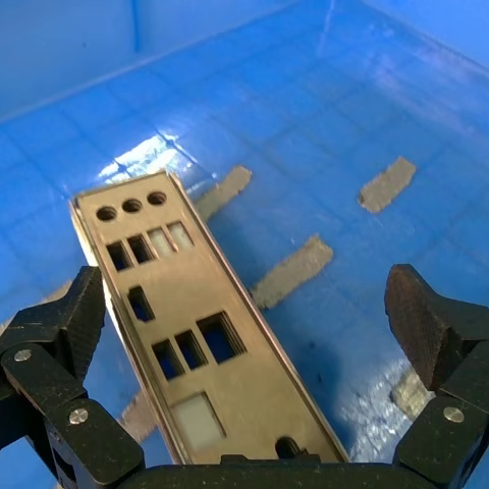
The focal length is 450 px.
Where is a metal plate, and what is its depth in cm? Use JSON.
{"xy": [249, 386], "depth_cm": 15.4}
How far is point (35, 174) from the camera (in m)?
0.228
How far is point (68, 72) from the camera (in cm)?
25.8
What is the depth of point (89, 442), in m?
0.079
